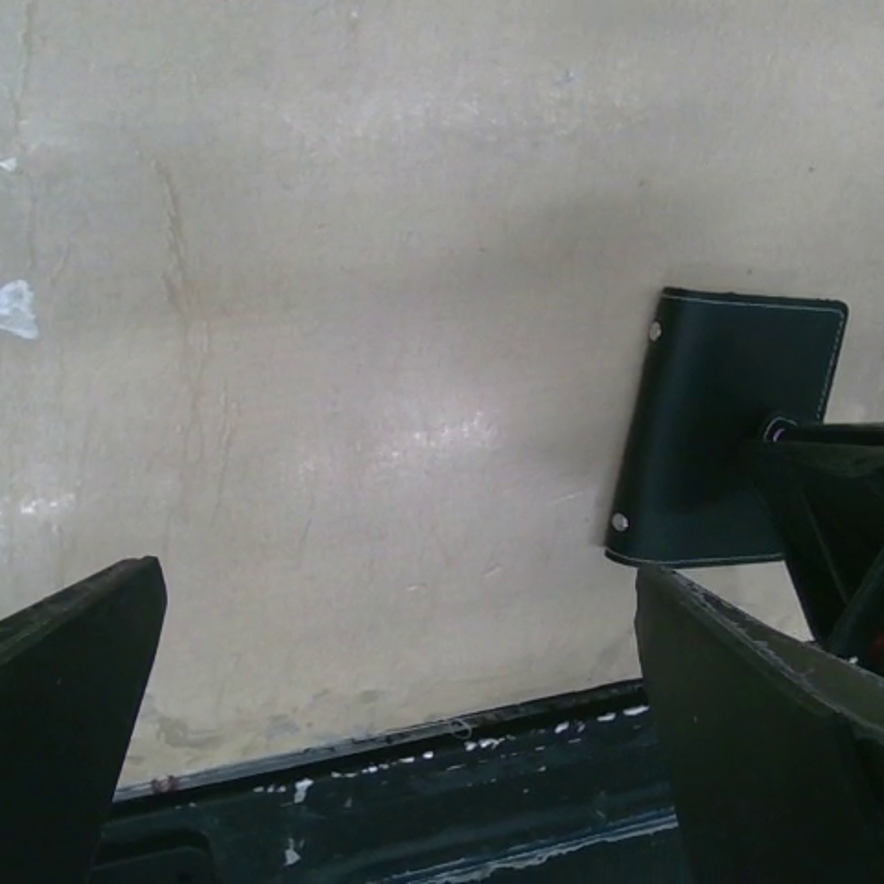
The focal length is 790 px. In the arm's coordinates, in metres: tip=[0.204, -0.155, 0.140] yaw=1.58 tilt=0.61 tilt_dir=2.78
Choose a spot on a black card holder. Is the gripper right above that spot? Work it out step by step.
Black card holder: at (743, 350)
Where the gripper would land: (317, 418)
Offset right in the image ≈ 0.151 m
Offset up in the image ≈ 0.022 m
Image right, in the arm's axes = (cos(yaw), sin(yaw)) = (cos(1.58), sin(1.58)) = (-0.009, 1.000)
Image up, in the arm's axes = (-sin(yaw), cos(yaw)) = (-1.000, -0.009)
Move = offset right × image right + offset up × image up = 0.151 × (-0.009, 1.000) + 0.022 × (-1.000, -0.009) = (-0.023, 0.151) m
New position = tip + move = (0.204, -0.155) + (-0.023, 0.151) = (0.181, -0.004) m
Length of the move = √((-0.023)² + 0.151²) = 0.153 m
Lined up (within 0.02 m)? 0.153 ≥ 0.02, so no
